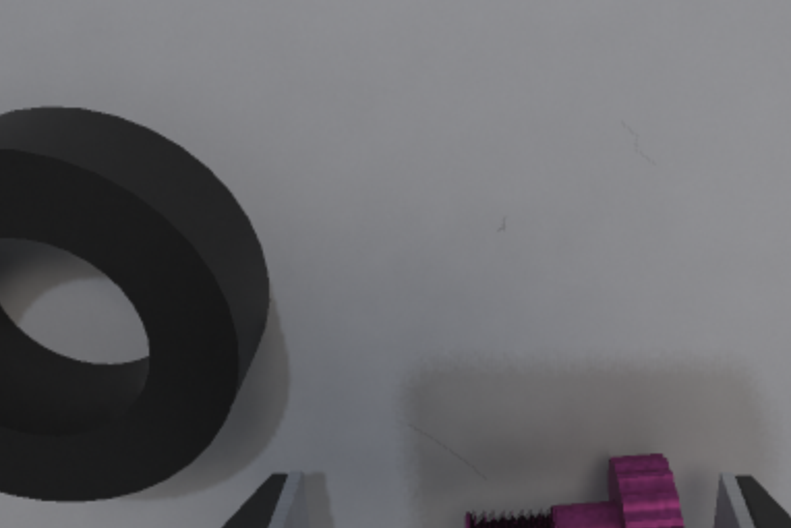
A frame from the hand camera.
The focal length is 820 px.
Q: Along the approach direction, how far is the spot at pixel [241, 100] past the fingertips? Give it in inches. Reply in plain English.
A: The forward distance from the fingertips along the gripper's axis to the spot at pixel [241, 100] is 0.3 inches.
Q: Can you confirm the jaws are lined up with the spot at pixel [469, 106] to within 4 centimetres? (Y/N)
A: N
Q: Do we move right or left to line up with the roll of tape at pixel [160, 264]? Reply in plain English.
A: Relative to my fingers, the roll of tape at pixel [160, 264] is on my left.
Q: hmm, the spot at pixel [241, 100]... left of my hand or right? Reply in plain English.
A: To line up with the spot at pixel [241, 100], the gripper must shift left.
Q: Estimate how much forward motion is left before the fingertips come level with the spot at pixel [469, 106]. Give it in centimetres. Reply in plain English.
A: Depth-wise, along the approach, the spot at pixel [469, 106] lies in front of the fingers by 1.0 centimetres.
